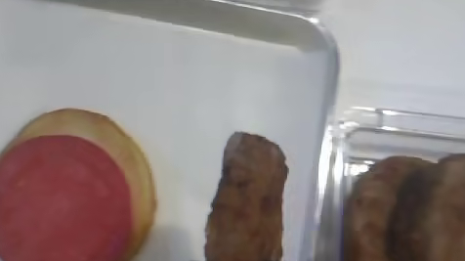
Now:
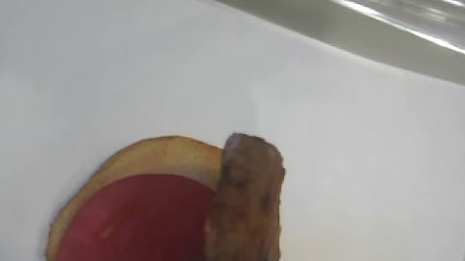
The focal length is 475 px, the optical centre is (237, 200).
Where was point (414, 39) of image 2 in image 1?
[233, 6]
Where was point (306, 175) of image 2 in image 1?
[172, 121]
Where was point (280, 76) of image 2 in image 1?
[142, 50]
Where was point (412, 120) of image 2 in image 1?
[250, 69]
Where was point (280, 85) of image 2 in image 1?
[143, 56]
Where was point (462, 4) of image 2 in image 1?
out of view
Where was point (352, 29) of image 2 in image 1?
[188, 6]
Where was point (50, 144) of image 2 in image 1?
out of view
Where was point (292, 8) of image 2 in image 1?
out of view
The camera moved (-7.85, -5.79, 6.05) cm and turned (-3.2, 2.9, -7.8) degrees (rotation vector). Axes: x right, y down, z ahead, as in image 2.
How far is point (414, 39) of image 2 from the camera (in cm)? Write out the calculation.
Match in image 1: (233, 6)
Lens distortion: small
With the camera's turn undone = (233, 6) rotated by (3.2, -2.9, 7.8) degrees = (237, -26)
Shift in x = 237 − 414 = -177 px
Pixels from centre = 237 − 237 = 0 px
Depth = (focal length × move right − pixels from centre × move ahead) / shift = (475 × (-7.85) − 0 × 6.05) / (-177) = (-3728.75 − 0) / (-177) = -3728.75 / (-177) = 21.1 cm
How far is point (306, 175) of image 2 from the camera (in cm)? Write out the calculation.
Match in image 1: (172, 121)
Lens distortion: small
With the camera's turn undone = (172, 121) rotated by (3.2, -2.9, 7.8) degrees = (160, 83)
Shift in x = 160 − 306 = -146 px
Pixels from centre = 160 − 237 = -77 px
Depth = (focal length × move right − pixels from centre × move ahead) / shift = (475 × (-7.85) − (-77) × 6.05) / (-146) = (-3728.75 − (-465.85)) / (-146) = -3262.9 / (-146) = 22.3 cm
